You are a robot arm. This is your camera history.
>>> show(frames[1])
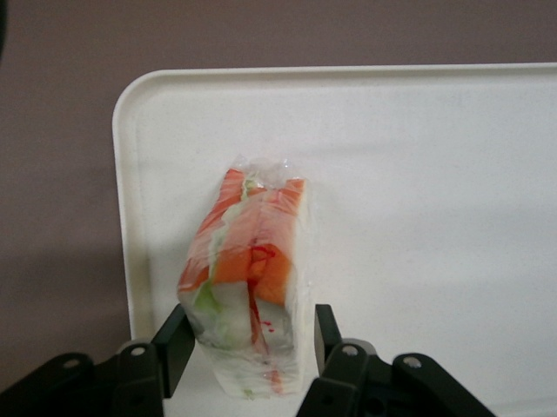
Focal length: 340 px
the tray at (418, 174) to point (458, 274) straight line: 79 millimetres
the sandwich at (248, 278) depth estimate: 115 millimetres
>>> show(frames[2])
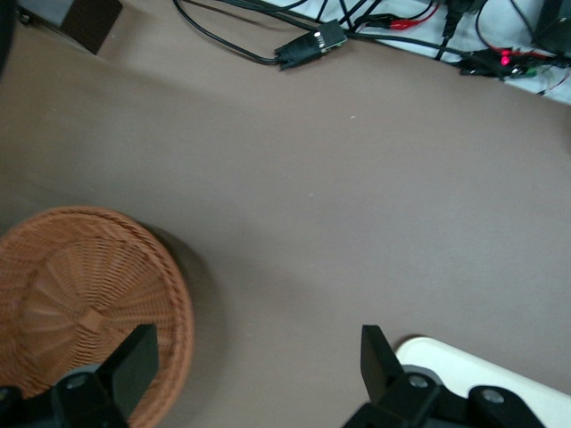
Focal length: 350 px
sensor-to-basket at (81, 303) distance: 450 millimetres
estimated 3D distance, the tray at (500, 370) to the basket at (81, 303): 528 millimetres
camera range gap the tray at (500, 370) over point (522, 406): 316 millimetres
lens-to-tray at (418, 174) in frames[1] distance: 237 millimetres
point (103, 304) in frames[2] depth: 446 millimetres
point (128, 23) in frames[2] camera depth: 483 millimetres
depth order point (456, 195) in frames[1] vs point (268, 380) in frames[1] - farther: point (456, 195) in frames[1]
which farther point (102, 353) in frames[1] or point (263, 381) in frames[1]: point (102, 353) in frames[1]
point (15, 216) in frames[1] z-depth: 209 millimetres
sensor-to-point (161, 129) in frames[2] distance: 469 millimetres
